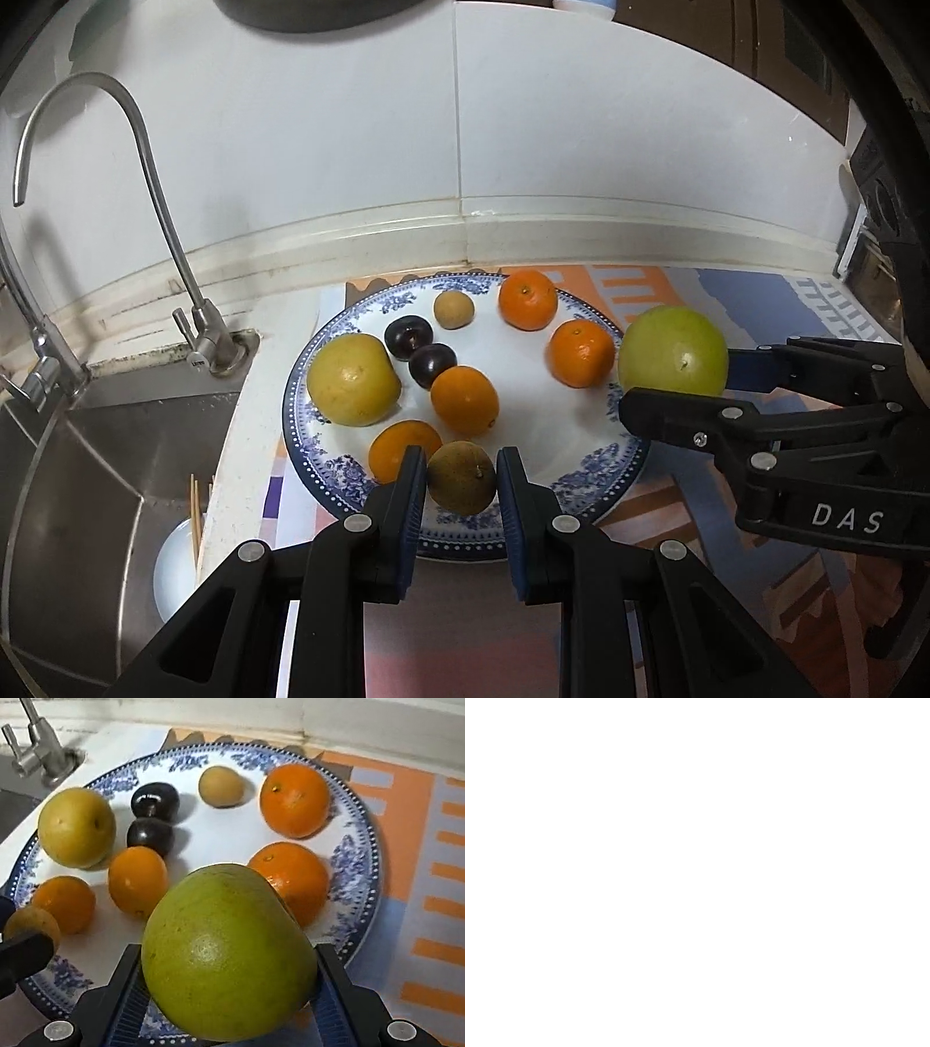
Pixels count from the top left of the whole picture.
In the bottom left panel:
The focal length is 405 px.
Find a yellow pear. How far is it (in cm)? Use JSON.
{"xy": [77, 827], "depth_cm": 21.5}
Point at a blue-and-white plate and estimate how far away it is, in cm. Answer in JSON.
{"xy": [357, 866], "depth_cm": 19.7}
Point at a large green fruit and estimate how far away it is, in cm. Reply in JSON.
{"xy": [227, 952], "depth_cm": 9.3}
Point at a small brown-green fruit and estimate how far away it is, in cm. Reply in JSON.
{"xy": [31, 923], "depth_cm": 15.4}
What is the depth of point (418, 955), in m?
0.168
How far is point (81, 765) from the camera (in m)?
0.346
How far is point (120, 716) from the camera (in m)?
0.385
